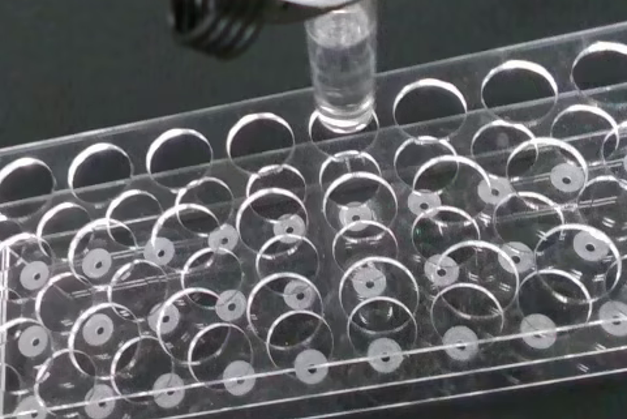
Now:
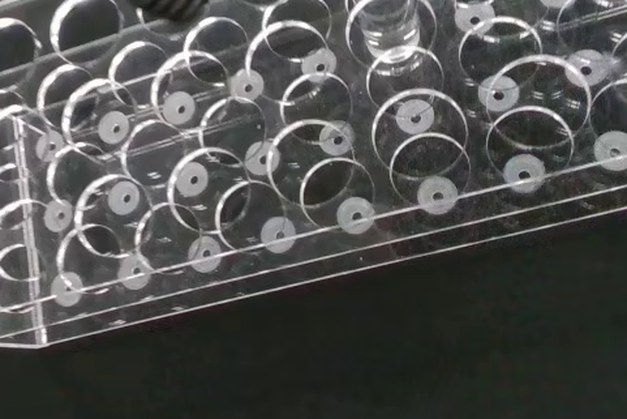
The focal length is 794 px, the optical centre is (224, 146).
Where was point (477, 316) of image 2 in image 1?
out of view
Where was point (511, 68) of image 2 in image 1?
[454, 250]
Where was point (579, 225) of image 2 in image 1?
[507, 394]
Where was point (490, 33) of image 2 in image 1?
[437, 218]
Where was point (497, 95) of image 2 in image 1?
[440, 272]
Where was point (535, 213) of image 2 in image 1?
[468, 378]
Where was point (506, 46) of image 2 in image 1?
[451, 231]
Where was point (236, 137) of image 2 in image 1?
[209, 283]
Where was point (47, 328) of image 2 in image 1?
out of view
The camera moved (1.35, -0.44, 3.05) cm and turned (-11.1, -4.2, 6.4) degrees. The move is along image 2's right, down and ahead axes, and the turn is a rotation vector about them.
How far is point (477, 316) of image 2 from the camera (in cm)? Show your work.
In image 1: out of view, so can't triangulate
Estimated depth ≈ 22.3 cm
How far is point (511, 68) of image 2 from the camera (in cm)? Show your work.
In image 1: (454, 250)
Lens distortion: small
With the camera's turn undone = (454, 250) rotated by (11.1, 4.2, -6.4) degrees = (519, 66)
Parallax in x = 519 - 511 = 8 px, too small to triangulate
Estimated depth ≈ 23.5 cm
